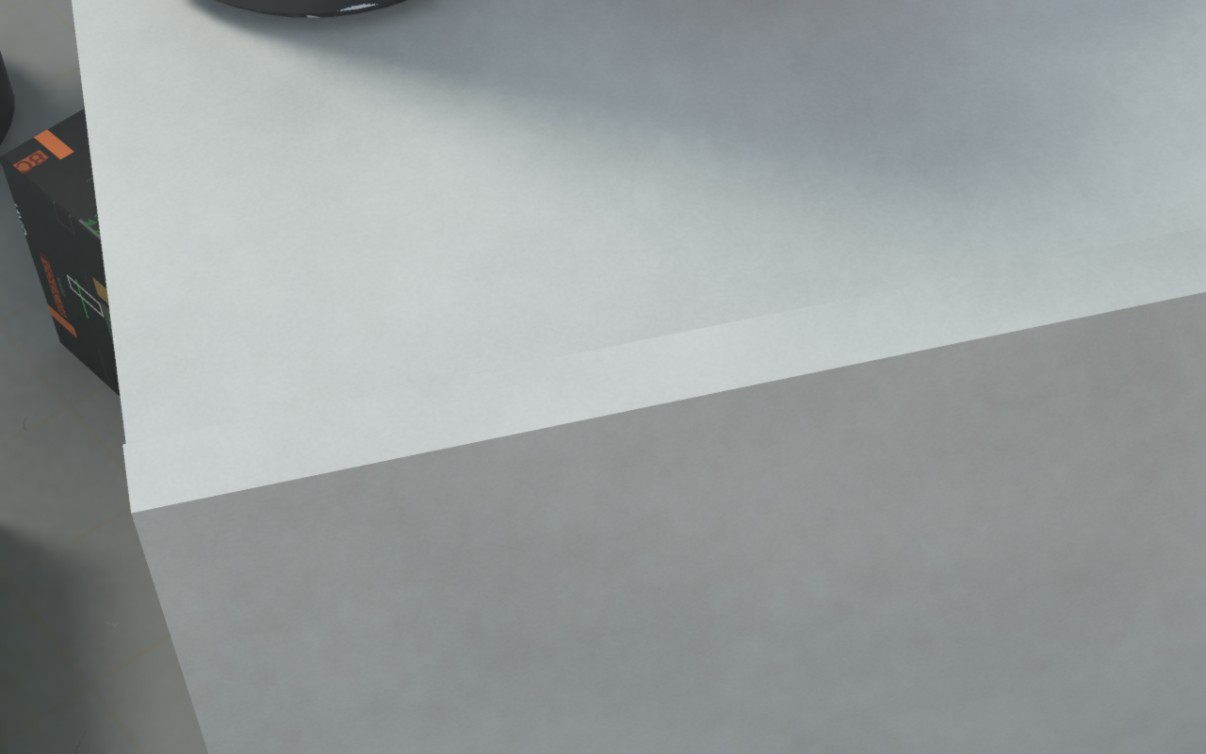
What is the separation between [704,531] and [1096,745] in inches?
6.11

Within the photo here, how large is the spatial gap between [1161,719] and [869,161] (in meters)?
0.17

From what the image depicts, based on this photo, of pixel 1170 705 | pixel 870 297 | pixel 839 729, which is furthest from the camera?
pixel 1170 705

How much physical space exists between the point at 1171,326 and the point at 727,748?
0.14 m

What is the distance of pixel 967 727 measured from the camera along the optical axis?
468mm

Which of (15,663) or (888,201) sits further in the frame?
(15,663)

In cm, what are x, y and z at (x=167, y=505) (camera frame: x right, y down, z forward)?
(-7.3, 2.2, 34.3)

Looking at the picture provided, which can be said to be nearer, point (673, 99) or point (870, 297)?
point (870, 297)

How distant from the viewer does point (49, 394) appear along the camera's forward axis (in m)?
0.74

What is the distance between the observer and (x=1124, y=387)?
1.267 ft

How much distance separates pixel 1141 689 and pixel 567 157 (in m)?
0.19

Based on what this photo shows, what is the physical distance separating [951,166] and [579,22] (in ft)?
0.28

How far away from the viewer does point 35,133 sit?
837 millimetres

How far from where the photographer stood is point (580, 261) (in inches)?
14.96

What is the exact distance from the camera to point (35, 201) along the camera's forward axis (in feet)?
2.25

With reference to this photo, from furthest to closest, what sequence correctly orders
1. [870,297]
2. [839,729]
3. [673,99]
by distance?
[839,729] → [673,99] → [870,297]

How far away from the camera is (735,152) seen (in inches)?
15.71

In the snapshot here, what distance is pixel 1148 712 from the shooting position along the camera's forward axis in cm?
48.5

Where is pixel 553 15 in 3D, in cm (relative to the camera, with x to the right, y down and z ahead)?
(-1.0, -7.6, 42.8)

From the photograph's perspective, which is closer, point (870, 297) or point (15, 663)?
point (870, 297)

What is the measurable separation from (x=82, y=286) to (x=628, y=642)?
1.163ft

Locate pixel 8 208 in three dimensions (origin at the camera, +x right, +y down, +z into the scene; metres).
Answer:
(-0.235, -0.067, 0.807)

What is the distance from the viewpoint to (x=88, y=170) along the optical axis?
2.237 feet
